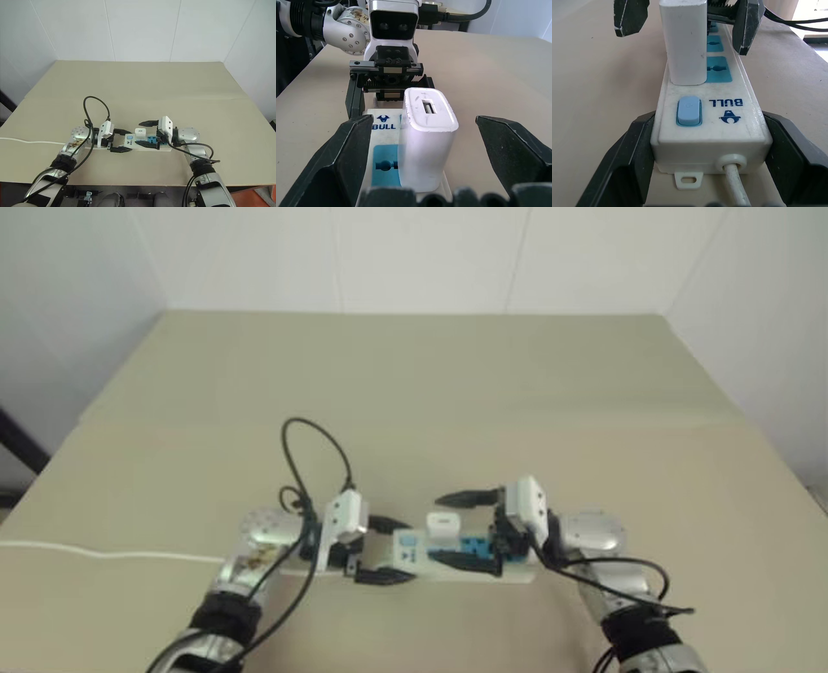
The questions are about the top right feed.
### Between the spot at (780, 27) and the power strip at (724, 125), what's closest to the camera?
power strip at (724, 125)

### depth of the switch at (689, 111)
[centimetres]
8.8

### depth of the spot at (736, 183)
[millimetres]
79

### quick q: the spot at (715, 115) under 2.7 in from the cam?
No

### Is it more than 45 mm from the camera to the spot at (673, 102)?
Yes

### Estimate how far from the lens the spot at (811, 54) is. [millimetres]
189

